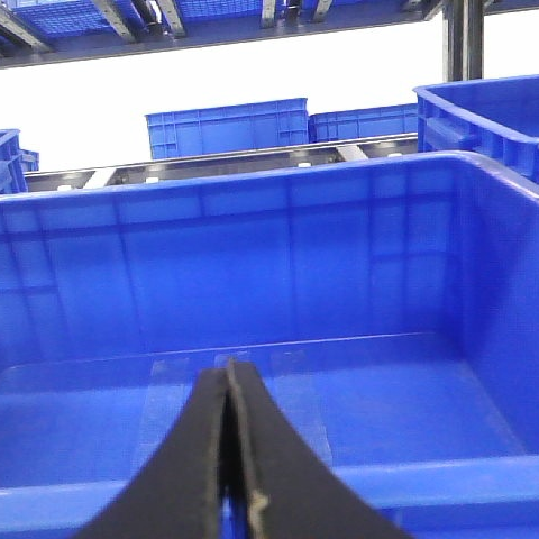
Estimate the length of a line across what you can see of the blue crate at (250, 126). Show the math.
True size ≈ 42.9 cm
Opposite edges: (149, 137), (307, 120)
Size in pixels = √((307 - 149)² + (137 - 120)²) = 159 px
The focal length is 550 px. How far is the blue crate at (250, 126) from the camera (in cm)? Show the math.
Distance = focal length × true size / size in pixels = 550 × 42.9 / 159 = 148.4 cm
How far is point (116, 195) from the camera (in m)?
0.443
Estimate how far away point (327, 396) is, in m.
0.433
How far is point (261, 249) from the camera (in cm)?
46.0
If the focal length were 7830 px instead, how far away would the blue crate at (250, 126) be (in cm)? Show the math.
Distance = focal length × true size / size in pixels = 7830 × 42.9 / 159 = 2112.6 cm
